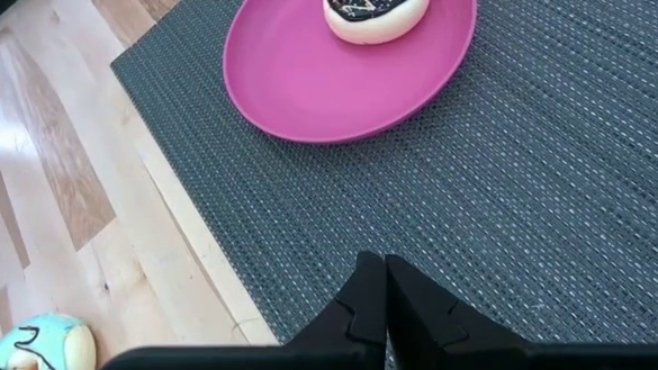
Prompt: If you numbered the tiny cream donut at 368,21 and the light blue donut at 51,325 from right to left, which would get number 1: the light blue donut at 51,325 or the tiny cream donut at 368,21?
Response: the tiny cream donut

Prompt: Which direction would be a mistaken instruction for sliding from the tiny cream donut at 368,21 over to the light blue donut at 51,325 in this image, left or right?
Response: right

